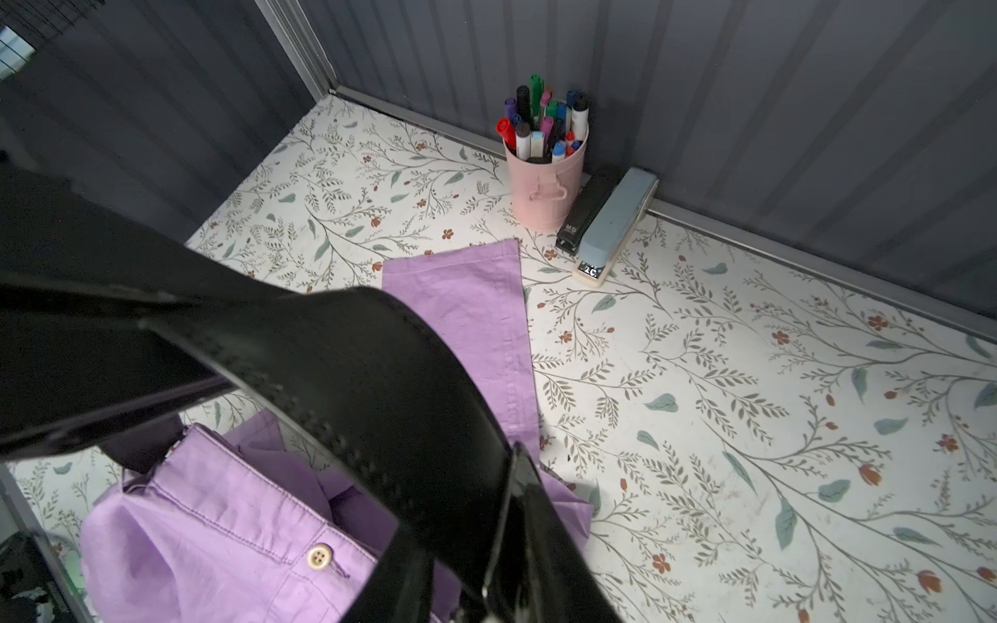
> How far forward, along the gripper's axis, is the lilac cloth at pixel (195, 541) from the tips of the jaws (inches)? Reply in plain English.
The gripper's remaining advance to be level with the lilac cloth at pixel (195, 541) is 3.1 inches.
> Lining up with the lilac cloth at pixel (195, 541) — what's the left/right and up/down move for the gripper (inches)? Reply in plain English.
The horizontal and vertical correction to target the lilac cloth at pixel (195, 541) is 7.7 inches to the left and 5.9 inches down.
